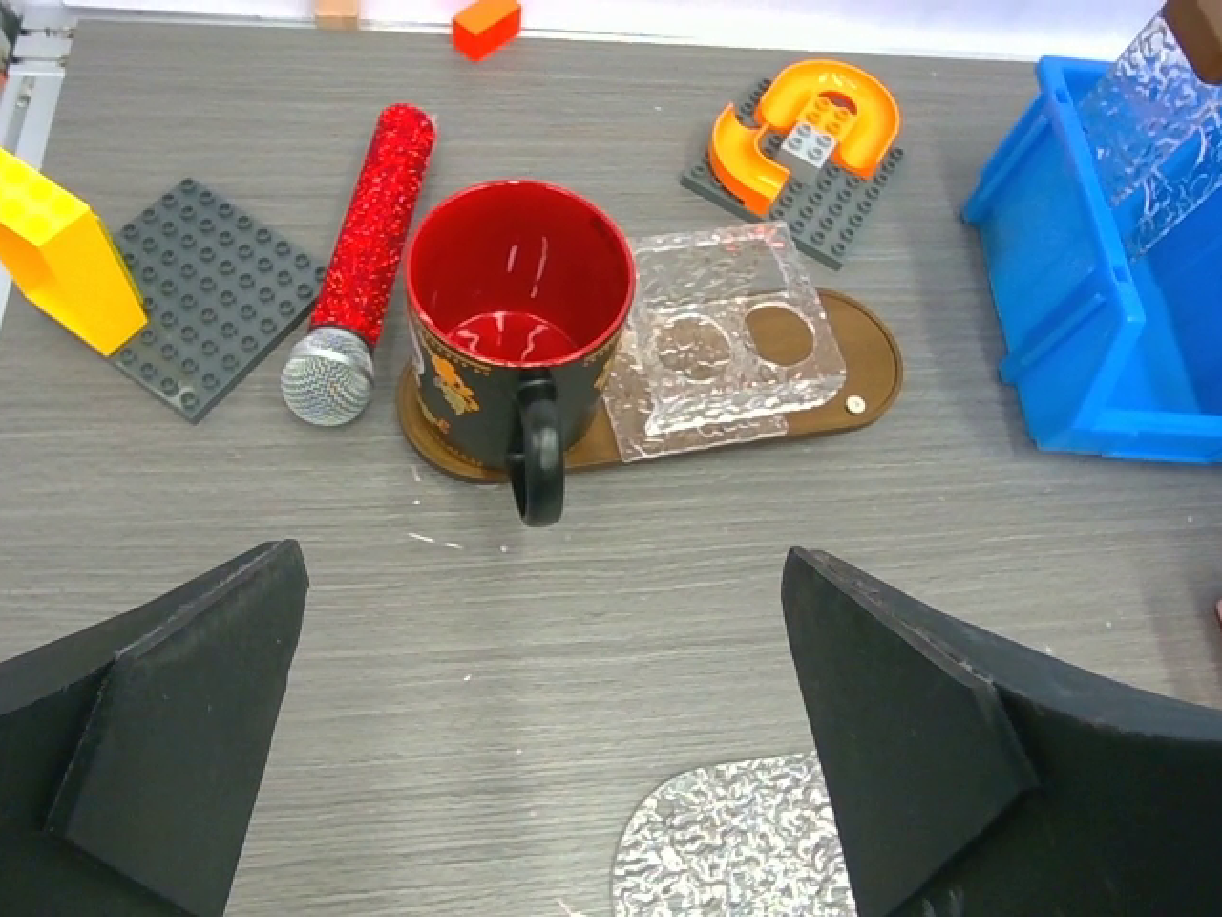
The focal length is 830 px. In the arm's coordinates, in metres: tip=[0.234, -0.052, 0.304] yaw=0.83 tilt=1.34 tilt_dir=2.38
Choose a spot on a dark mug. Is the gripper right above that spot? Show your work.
Dark mug: pixel (518, 272)
Going straight down, the gripper lands at: (485, 762)
Error right in the picture ≈ 0.006 m
Error up in the picture ≈ 0.237 m
Picture right, in the arm's axes = (cos(yaw), sin(yaw)) = (cos(0.83), sin(0.83)) = (0.675, 0.738)
Picture up, in the arm's axes = (-sin(yaw), cos(yaw)) = (-0.738, 0.675)
Move = error right × picture right + error up × picture up = 0.006 × (0.675, 0.738) + 0.237 × (-0.738, 0.675) = (-0.171, 0.164) m
New position = tip + move = (0.234, -0.052) + (-0.171, 0.164) = (0.063, 0.112) m
Length of the move = √((-0.171)² + 0.164²) = 0.237 m
Lined up (within 0.02 m)? 0.237 ≥ 0.02, so no
